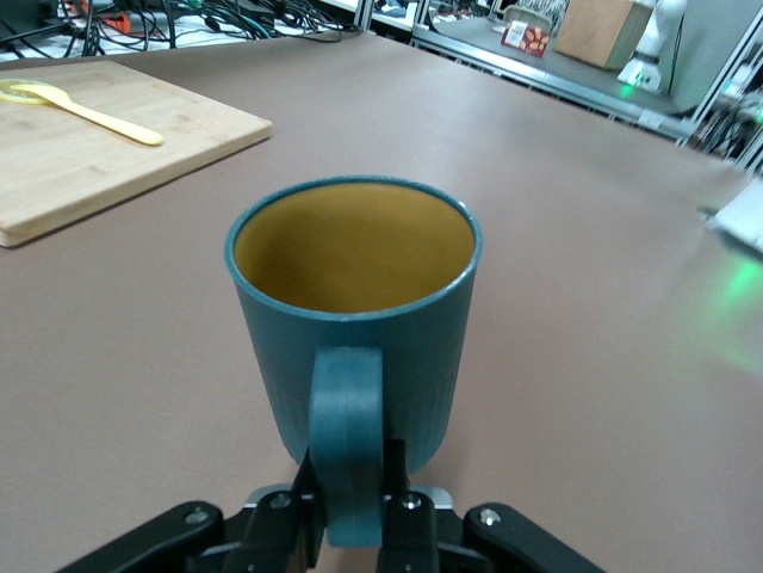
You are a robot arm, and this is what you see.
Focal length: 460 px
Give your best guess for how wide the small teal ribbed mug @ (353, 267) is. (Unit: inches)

Close to 2.5 in.

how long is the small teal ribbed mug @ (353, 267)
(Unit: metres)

It measures roughly 0.108 m.

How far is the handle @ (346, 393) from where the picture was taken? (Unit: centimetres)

It's roughly 11.0 cm from the lens.

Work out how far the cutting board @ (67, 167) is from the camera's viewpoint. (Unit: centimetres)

36.7 cm.

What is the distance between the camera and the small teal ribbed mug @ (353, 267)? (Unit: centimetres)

18.0 cm from the camera.

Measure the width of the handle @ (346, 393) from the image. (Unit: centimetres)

1.7 cm, roughly.

